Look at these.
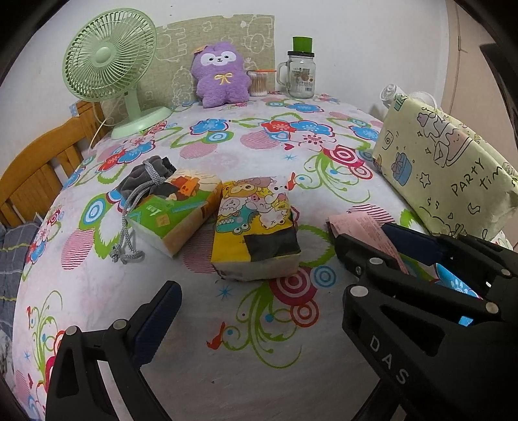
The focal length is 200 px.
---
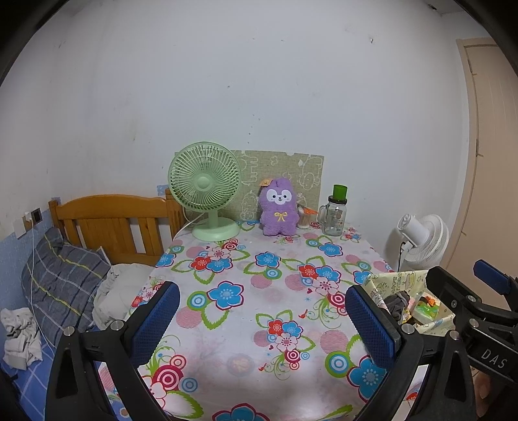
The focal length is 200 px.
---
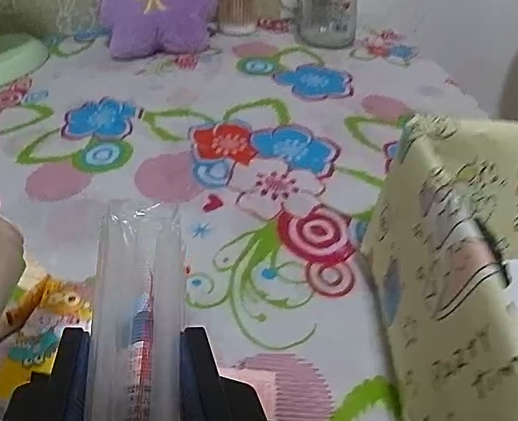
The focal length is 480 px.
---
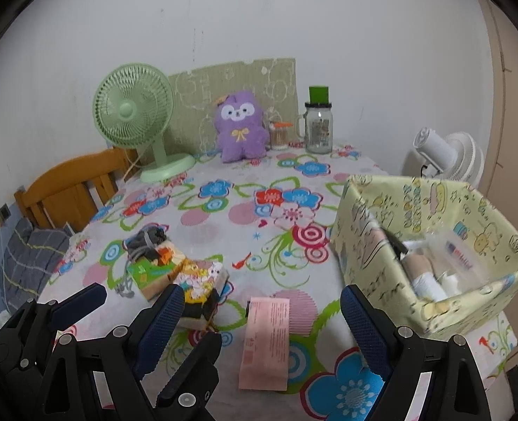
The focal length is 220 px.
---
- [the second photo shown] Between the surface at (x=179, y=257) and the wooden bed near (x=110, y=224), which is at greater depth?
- the wooden bed near (x=110, y=224)
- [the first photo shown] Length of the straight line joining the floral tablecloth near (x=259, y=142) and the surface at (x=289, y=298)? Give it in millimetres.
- ~213 millimeters
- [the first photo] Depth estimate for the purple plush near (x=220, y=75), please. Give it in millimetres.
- ~377 millimeters
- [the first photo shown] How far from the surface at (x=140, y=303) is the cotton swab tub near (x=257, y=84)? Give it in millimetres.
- ~574 millimeters
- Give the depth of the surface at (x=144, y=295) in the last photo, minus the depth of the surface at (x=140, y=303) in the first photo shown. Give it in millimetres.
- 98 millimeters
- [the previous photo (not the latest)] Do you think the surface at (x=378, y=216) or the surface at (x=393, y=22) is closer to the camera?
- the surface at (x=378, y=216)
